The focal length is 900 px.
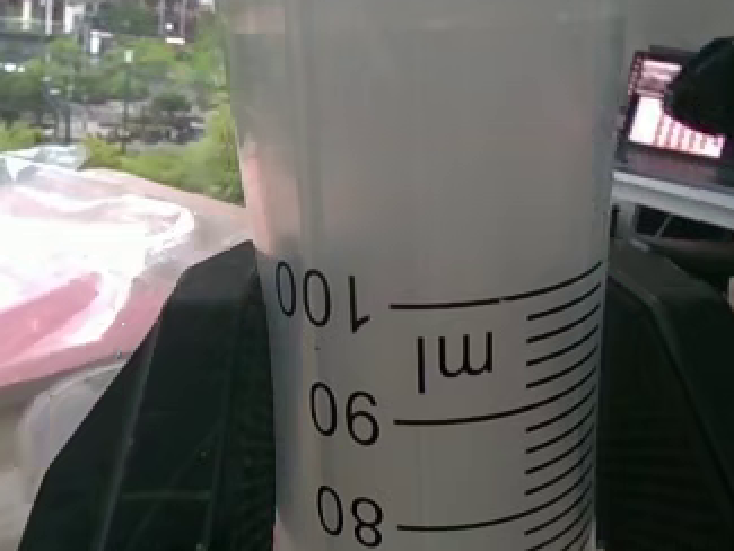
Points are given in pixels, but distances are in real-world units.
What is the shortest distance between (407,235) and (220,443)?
0.02m

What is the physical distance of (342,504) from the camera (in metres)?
0.08

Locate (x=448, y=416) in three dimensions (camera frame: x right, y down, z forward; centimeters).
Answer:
(0.7, 1.2, 7.7)

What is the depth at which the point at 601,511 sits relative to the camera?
0.09 metres

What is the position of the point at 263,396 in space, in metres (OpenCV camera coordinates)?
(-0.009, 0.011, 0.080)

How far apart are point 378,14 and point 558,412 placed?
0.04 m

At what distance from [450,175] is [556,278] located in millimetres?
13

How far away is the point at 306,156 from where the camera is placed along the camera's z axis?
0.242ft

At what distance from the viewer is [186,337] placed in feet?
0.25

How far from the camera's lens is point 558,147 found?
0.07 m

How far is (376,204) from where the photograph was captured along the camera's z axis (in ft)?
0.24

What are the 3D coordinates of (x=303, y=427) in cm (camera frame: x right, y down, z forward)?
(-0.6, 1.4, 8.2)

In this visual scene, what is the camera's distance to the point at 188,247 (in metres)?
0.55

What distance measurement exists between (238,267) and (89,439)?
0.03 metres

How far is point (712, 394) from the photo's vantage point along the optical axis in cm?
6.9

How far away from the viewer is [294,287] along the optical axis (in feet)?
0.26

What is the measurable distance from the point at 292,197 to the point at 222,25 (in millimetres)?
16
